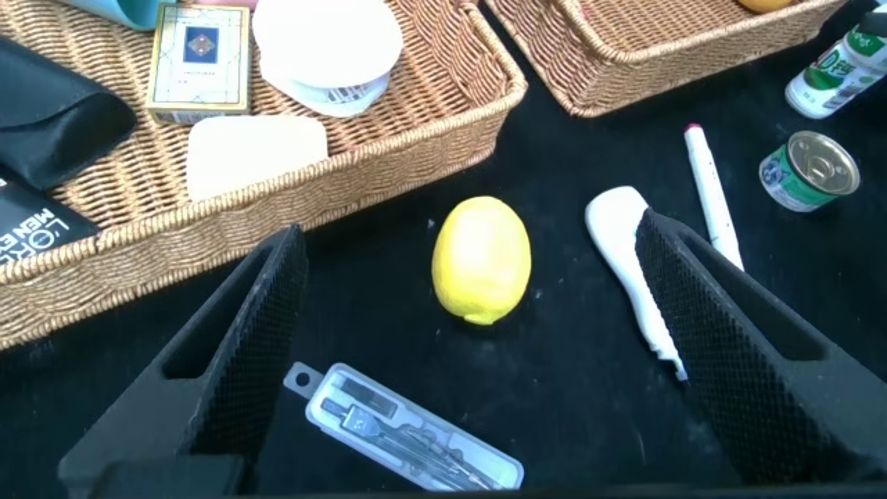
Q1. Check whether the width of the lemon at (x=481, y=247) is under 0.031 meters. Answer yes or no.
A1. No.

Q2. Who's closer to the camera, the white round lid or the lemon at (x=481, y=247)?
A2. The lemon.

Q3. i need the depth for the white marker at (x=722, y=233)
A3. 0.359 meters.

